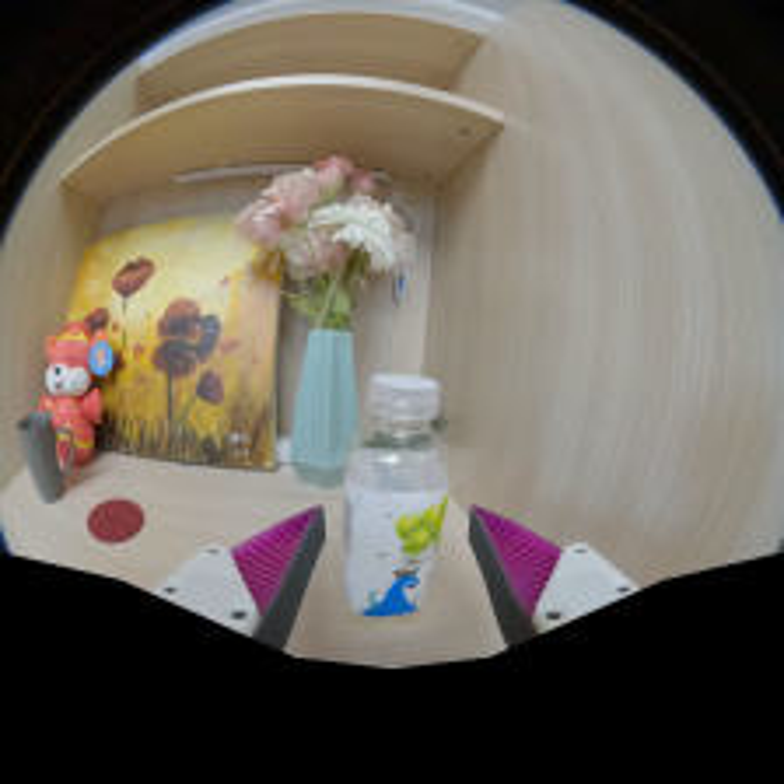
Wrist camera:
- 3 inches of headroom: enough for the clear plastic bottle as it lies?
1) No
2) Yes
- 1
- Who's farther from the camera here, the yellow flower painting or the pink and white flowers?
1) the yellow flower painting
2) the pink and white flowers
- 1
